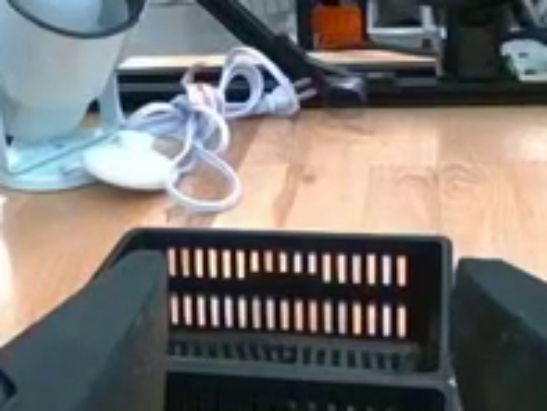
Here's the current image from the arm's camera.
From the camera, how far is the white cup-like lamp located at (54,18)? 0.579 m.
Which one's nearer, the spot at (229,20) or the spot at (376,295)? The spot at (376,295).
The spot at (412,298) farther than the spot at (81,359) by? 0.335 m.
